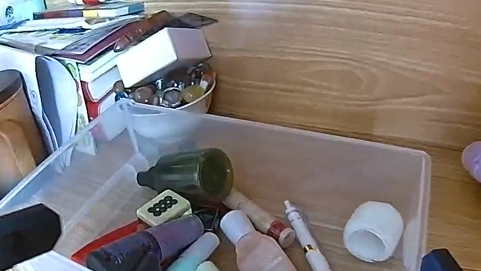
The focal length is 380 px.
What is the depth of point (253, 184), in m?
0.31
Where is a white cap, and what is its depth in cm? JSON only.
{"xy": [373, 231], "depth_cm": 24.0}
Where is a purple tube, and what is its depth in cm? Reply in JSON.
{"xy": [162, 243], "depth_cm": 22.7}
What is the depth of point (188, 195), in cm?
27.1
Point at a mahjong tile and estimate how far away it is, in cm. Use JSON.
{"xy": [165, 208], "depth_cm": 26.0}
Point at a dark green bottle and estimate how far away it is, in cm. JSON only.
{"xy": [192, 173], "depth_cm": 26.5}
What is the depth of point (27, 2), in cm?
39.9
